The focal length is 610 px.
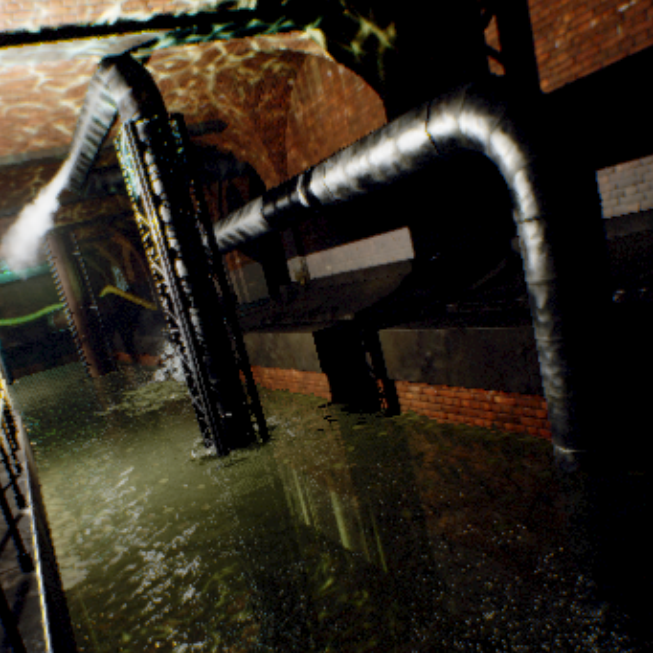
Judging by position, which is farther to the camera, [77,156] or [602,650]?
[77,156]

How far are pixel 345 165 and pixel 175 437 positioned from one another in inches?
687

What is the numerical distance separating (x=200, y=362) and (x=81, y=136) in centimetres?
556

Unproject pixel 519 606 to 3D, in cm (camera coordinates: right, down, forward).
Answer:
(232, 342, 729)

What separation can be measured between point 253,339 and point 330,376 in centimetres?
288

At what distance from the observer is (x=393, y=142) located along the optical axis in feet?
21.5

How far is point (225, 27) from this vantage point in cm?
860

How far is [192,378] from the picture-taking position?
29.4 ft

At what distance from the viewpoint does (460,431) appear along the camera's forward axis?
720cm

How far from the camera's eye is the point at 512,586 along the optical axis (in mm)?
7330

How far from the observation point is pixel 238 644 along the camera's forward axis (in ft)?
33.5

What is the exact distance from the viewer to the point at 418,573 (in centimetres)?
921

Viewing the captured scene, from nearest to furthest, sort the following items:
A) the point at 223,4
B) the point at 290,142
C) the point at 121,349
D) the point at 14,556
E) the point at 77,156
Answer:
the point at 14,556 → the point at 223,4 → the point at 77,156 → the point at 290,142 → the point at 121,349

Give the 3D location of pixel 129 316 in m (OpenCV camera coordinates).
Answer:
(-11.56, -0.40, 35.05)

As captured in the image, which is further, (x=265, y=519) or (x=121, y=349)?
(x=121, y=349)

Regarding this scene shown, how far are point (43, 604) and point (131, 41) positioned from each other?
7490 mm

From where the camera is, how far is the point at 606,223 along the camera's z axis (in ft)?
25.5

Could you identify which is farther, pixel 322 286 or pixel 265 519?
pixel 322 286

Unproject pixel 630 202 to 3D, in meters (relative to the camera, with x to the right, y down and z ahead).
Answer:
(3.39, -1.32, 7.58)

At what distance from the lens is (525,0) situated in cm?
820

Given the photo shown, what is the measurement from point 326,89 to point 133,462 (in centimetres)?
1754

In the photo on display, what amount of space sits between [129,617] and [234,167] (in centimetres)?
1129

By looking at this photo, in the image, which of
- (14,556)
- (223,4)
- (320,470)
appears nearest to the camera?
(14,556)
